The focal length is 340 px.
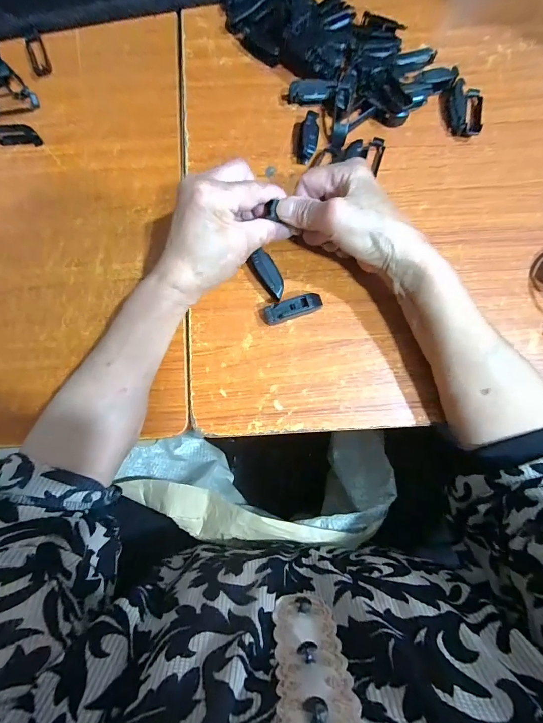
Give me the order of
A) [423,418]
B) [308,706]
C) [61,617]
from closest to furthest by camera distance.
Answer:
[308,706] → [61,617] → [423,418]

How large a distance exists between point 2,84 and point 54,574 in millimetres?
487

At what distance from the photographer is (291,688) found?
0.569 feet

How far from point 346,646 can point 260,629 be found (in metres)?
0.052

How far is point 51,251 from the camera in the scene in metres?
0.354

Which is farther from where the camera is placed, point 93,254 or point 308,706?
point 93,254

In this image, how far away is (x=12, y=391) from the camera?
0.332 meters

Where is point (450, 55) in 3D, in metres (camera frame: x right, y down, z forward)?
(0.195, -0.334, 0.380)

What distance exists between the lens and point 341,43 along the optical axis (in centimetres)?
36.2

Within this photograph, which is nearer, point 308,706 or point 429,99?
point 308,706

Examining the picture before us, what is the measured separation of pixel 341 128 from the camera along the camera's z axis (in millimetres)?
350

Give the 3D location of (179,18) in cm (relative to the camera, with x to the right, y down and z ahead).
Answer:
(-10.4, -38.8, 39.1)

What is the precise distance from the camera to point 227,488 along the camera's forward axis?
49.5 cm

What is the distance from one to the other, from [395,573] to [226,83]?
49.2 centimetres

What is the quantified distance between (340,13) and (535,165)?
264 mm

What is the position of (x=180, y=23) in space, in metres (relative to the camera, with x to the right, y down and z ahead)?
(-0.103, -0.379, 0.388)

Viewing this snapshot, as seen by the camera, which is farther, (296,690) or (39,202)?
(39,202)

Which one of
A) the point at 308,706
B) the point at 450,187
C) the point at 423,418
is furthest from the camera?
the point at 450,187

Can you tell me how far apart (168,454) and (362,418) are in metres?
0.269

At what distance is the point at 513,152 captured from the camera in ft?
1.184

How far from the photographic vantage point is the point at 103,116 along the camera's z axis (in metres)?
0.377

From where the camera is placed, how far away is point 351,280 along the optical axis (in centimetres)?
33.9

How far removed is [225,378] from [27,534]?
0.183 meters
